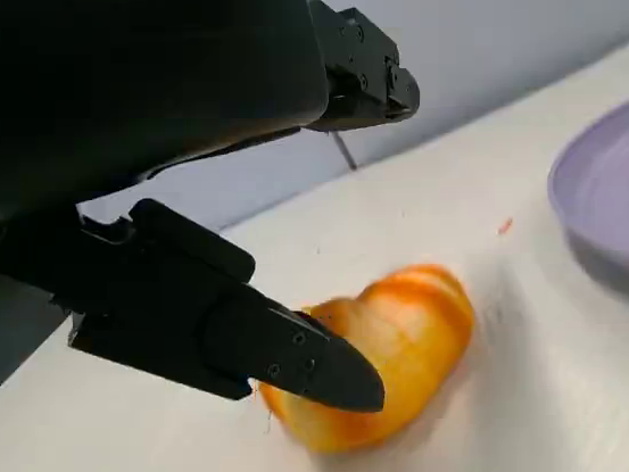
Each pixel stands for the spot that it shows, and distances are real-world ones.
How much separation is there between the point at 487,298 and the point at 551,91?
340mm

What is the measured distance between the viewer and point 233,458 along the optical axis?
23.7 centimetres

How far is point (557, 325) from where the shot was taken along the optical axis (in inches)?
7.84

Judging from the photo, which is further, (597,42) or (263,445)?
(597,42)

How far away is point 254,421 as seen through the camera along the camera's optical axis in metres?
0.255

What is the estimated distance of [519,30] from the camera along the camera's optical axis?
0.441 m

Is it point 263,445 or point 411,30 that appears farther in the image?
point 411,30

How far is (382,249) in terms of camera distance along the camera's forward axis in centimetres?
35.5

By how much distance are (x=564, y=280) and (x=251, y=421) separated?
7.31 inches

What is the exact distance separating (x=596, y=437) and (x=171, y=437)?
0.236m

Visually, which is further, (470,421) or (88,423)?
(88,423)

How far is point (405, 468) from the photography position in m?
0.179

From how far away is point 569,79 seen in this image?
0.466m

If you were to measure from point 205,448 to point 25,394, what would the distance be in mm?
340

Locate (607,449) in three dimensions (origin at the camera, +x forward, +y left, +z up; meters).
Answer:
(0.145, -0.098, -0.072)

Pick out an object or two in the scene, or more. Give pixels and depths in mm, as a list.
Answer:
- roll (386, 347): 183 mm

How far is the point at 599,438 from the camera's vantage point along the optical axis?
0.488 feet

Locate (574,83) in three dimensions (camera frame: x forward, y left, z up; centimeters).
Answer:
(44.6, -27.0, 15.9)
